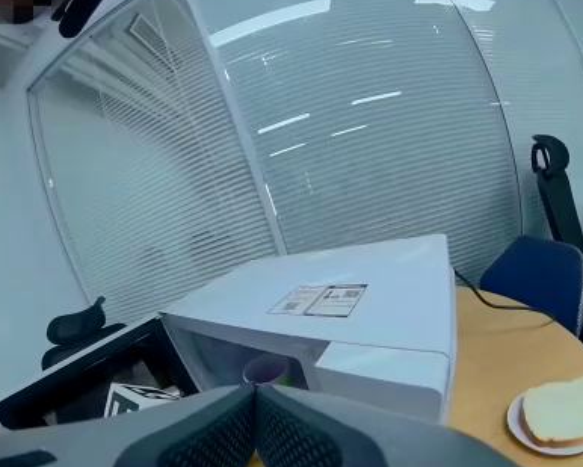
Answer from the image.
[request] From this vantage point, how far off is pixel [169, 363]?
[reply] 371 mm
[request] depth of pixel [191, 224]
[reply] 906 mm
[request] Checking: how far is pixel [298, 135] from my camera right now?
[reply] 857 mm
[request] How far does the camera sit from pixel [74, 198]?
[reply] 906 mm
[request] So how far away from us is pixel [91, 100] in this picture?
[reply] 840 mm
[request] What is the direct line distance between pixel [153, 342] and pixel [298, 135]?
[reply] 822 mm
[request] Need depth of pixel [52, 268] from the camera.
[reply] 857 mm
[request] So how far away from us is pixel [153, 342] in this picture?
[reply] 355 mm
